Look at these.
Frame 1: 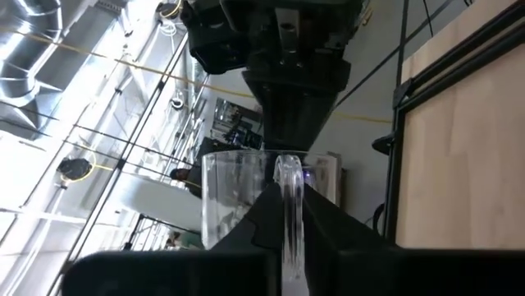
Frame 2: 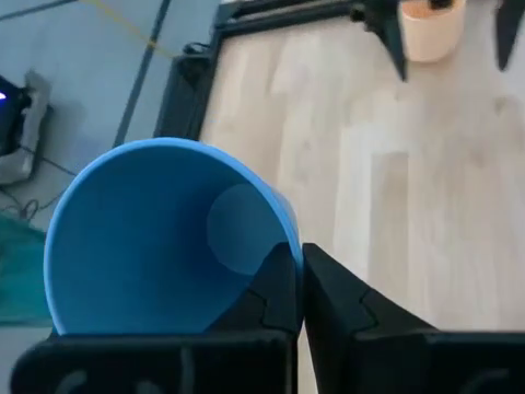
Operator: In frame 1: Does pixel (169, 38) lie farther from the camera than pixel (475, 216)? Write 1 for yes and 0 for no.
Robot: 1
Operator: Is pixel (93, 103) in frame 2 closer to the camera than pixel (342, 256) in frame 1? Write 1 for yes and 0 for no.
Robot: 0
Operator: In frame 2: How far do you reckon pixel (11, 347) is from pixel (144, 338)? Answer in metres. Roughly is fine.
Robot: 2.2 m.
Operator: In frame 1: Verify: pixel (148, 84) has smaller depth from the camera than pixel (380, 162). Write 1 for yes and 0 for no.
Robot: 0
